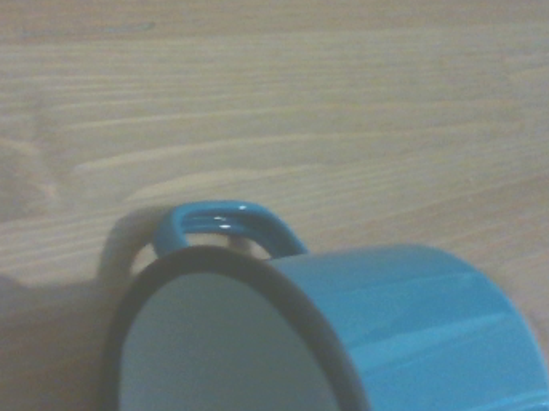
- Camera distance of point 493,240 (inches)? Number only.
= 14.4
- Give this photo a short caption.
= Blue mug on its side on wood
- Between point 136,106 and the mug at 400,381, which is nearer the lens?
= mug at 400,381
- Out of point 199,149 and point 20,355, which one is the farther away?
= point 199,149
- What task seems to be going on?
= The camera may be approaching the mug to pick it up, but no gripper is in view.
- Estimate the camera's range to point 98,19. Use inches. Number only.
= 10.8
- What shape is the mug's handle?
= A curved loop
